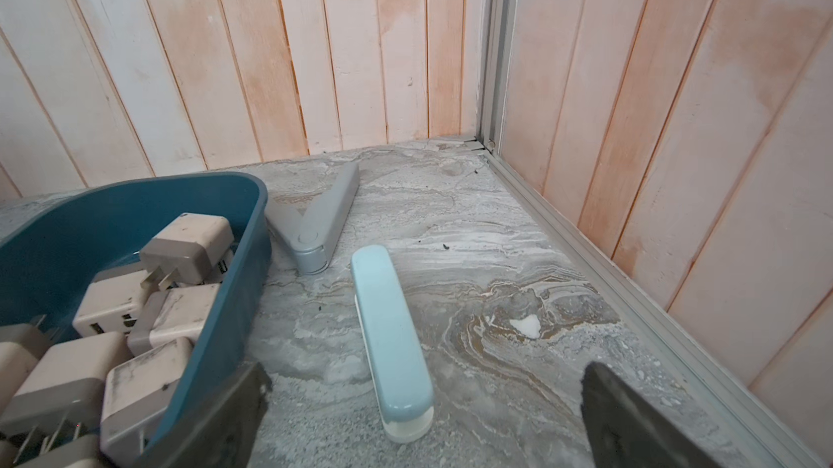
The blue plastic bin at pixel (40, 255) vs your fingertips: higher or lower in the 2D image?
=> higher
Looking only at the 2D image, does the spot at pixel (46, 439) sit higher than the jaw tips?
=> no
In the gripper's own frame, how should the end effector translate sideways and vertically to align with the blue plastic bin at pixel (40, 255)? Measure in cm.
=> left 27.2 centimeters / down 5.1 centimeters
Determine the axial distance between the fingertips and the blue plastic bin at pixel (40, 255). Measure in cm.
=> 12.6 centimeters
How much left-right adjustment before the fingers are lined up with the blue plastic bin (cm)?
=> left 27.2 centimeters
